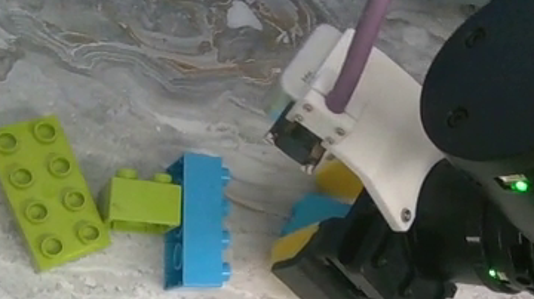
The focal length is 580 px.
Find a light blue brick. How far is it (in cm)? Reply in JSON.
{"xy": [196, 246], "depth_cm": 27.1}
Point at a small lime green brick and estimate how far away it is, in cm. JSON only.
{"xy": [31, 157], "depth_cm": 25.0}
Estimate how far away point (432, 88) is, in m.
0.165
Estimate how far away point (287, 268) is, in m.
0.273
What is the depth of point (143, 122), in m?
0.298
